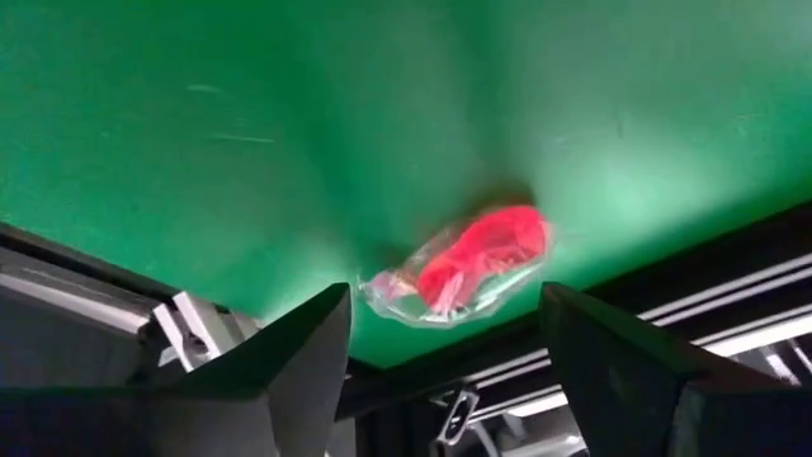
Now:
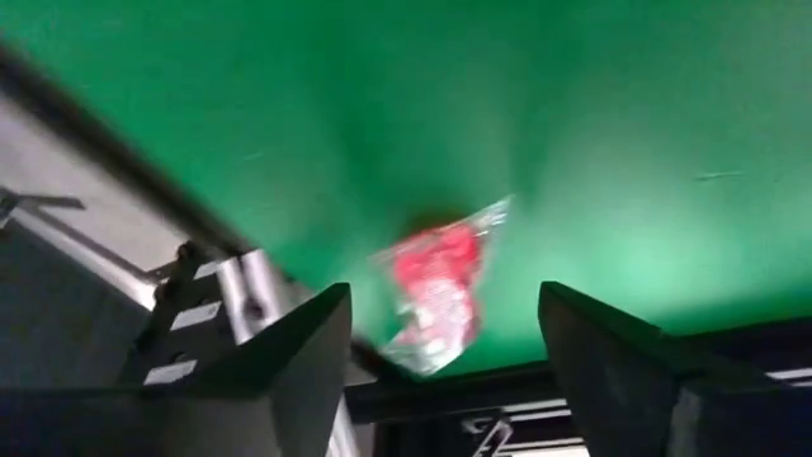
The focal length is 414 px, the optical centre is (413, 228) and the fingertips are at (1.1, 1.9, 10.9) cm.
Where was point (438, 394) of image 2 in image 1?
[409, 375]
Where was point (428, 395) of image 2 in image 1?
[401, 378]
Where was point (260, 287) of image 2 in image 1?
[195, 324]
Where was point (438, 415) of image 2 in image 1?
[411, 396]
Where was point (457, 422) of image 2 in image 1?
[425, 399]
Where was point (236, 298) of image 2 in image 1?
[177, 337]
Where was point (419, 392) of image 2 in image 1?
[391, 378]
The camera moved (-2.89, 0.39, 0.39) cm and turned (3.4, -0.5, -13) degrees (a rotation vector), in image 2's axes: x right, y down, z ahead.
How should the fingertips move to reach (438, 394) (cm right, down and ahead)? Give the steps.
Match in image 1: (409, 375)
Lens distortion: small
Corrected for the turn = (409, 375) rotated by (-3.4, 0.5, 13) degrees = (376, 399)
Parallax in x = 376 − 438 = -62 px
Pixels from centre = 376 − 413 = -37 px
Depth = (focal length × move right − pixels from centre × move ahead) / parallax = (414 × (-2.89) − (-37) × 0.39) / (-62) = (-1196.46 − (-14.43)) / (-62) = -1182.03 / (-62) = 19.1 cm
Right of the camera = (x − centre x) × depth / focal length = (438 − 413) × 19.1 / 414 = 1.2 cm
Down from the camera = (y − centre y) × depth / focal length = (394 − 228) × 19.1 / 414 = 7.7 cm
From the fingertips = (right, down, depth) − fingertips = (1.2, 7.7, 19.1) − (1.1, 1.9, 10.9) = (0.1, 5.8, 8.2) cm
Between the fingers? no
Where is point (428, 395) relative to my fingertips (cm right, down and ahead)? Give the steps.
Match in image 1: (401, 378)
Lens distortion: small
Corrected for the turn = (401, 378) rotated by (-3.4, 0.5, 13) degrees = (367, 400)
Parallax in x = 367 − 428 = -61 px
Pixels from centre = 367 − 413 = -46 px
Depth = (focal length × move right − pixels from centre × move ahead) / parallax = (414 × (-2.89) − (-46) × 0.39) / (-61) = (-1196.46 − (-17.94)) / (-61) = -1178.52 / (-61) = 19.3 cm
Right of the camera = (x − centre x) × depth / focal length = (428 − 413) × 19.3 / 414 = 0.7 cm
Down from the camera = (y − centre y) × depth / focal length = (395 − 228) × 19.3 / 414 = 7.8 cm
From the fingertips = (right, down, depth) − fingertips = (0.7, 7.8, 19.3) − (1.1, 1.9, 10.9) = (-0.4, 5.9, 8.4) cm
Between the fingers? no
